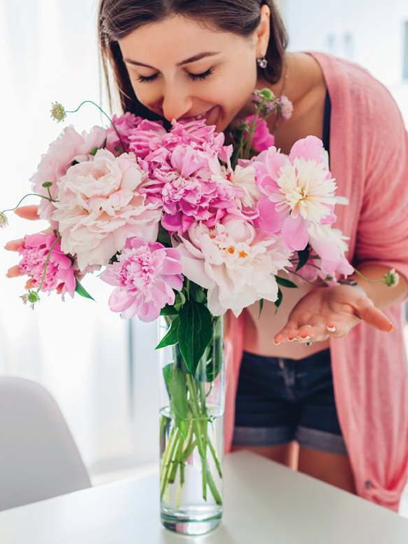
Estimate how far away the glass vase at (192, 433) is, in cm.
69.4
